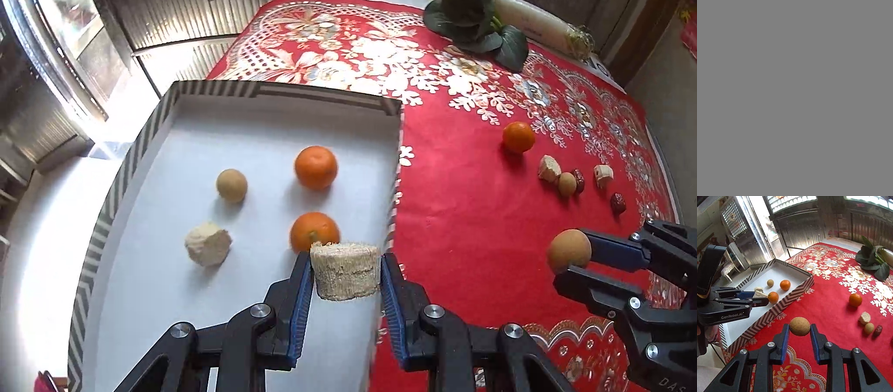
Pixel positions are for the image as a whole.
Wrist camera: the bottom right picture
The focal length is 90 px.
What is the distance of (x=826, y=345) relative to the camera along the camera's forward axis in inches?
2.74

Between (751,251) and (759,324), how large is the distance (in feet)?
7.14

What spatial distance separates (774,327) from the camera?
0.712 ft

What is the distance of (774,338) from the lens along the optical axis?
88 millimetres

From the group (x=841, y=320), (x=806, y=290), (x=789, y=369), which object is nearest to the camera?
(x=789, y=369)

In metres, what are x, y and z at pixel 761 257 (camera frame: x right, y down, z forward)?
(-0.764, -0.848, 1.900)

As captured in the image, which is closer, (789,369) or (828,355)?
(828,355)

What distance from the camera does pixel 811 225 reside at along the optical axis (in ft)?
2.02

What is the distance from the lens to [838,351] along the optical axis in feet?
0.20

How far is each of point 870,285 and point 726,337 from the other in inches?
18.67

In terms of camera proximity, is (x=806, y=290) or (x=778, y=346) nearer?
(x=778, y=346)

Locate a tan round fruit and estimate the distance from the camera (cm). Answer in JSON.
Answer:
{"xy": [799, 326], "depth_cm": 10.9}

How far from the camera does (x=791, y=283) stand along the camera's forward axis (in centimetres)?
29.8

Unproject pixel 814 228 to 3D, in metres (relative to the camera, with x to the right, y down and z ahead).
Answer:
(0.153, -0.551, 0.621)

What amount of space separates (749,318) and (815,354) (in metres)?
0.24

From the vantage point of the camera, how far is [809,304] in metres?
0.23

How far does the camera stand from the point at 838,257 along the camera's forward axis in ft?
1.10

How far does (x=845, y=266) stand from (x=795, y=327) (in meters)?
0.29
